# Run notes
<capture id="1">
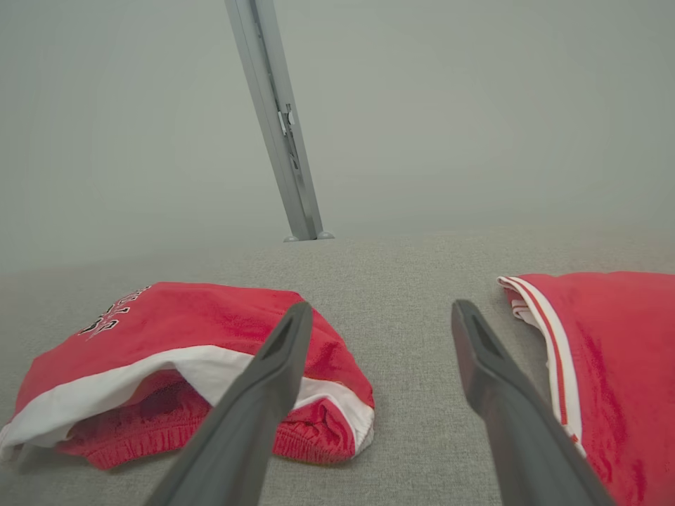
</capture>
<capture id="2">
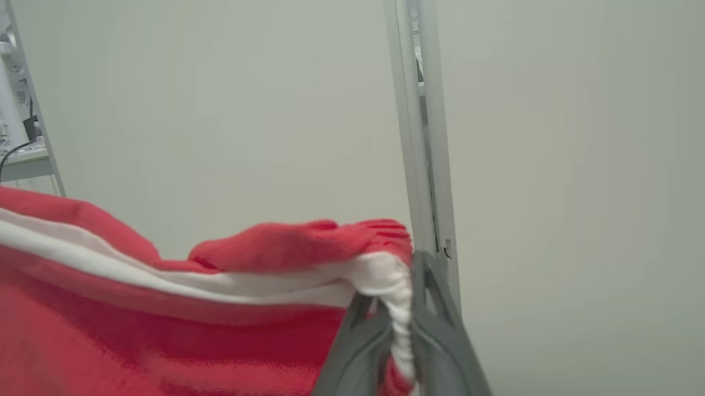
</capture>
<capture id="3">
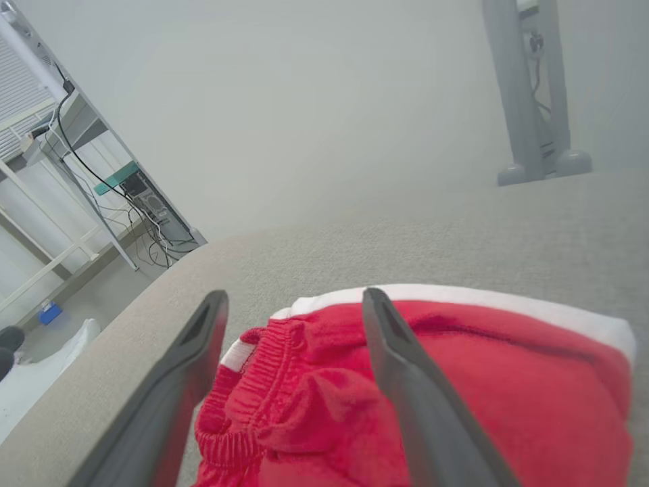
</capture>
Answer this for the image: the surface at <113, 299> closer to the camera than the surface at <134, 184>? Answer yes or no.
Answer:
No.
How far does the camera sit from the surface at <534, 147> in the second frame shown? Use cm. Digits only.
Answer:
59.0
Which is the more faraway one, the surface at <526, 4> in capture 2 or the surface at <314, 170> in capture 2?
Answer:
surface at <314, 170> in capture 2
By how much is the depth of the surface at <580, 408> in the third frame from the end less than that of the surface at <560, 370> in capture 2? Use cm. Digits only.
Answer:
44.2
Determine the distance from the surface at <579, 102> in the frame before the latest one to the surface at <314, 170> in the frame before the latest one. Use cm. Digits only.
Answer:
45.8
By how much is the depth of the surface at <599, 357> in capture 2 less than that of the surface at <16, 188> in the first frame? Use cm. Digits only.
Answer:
28.1
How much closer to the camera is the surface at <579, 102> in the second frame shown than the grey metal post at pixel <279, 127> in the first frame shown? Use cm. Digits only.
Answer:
15.0
